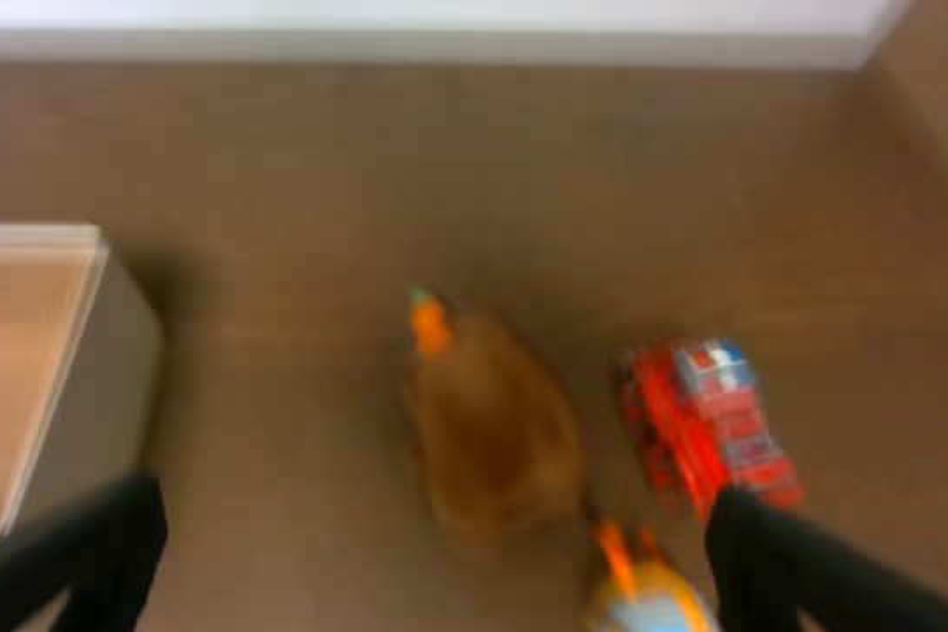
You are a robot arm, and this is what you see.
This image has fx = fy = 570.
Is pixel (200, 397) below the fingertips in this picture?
no
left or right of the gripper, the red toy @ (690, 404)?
right
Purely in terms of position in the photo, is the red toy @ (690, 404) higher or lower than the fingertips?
higher
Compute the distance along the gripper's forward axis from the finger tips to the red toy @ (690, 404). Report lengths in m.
0.190
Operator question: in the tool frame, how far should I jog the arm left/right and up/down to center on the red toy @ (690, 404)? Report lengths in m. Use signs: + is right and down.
0.142, 0.102
